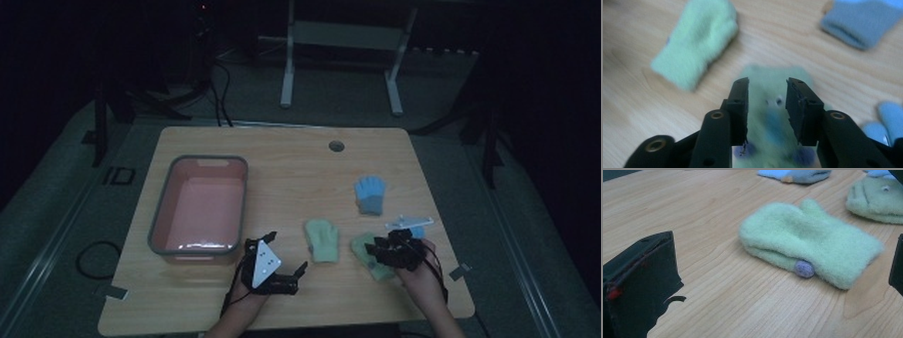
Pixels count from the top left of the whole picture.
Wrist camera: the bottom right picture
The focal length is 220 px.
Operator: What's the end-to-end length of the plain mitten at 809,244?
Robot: 106 millimeters
